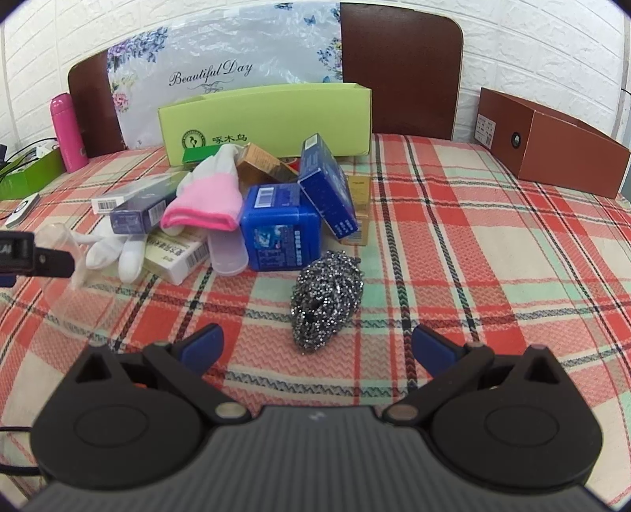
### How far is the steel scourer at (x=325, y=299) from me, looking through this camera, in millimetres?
Its depth is about 168 millimetres.

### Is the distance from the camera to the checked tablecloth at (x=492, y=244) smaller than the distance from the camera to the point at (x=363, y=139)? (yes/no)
yes

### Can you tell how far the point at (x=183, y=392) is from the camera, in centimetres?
6.1 centimetres.

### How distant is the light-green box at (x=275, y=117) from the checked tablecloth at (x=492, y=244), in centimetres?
The distance is about 28.8 centimetres.

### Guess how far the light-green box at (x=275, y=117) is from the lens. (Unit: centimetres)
The camera is 33.4 centimetres from the light-green box at (x=275, y=117).

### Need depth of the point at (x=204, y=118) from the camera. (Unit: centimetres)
Looks like 33.0 centimetres.

